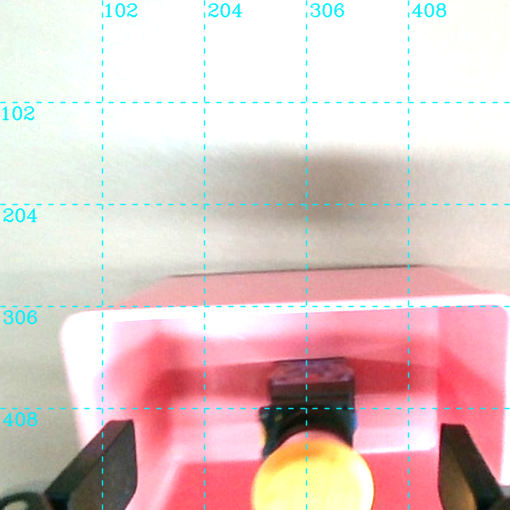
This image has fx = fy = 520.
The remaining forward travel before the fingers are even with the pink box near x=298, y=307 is 14 millimeters.
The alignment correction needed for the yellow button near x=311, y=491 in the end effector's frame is 6 millimeters to the right and 18 millimeters down.
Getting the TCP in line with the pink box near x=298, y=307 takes 2 millimeters to the right and 39 millimeters up.
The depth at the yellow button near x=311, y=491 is 164 millimeters.
